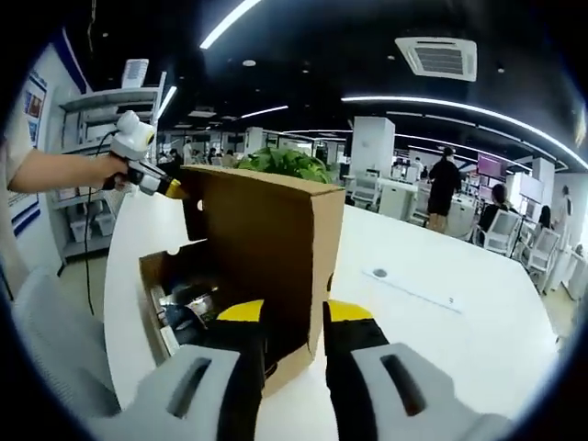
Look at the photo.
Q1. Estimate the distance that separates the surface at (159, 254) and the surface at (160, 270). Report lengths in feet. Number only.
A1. 0.1

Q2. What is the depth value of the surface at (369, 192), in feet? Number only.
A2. 10.2

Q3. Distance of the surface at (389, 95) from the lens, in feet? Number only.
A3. 9.9

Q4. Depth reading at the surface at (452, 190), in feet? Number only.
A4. 6.4

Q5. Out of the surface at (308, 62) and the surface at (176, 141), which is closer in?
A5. surface at (308, 62)

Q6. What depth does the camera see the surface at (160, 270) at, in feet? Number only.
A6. 1.0

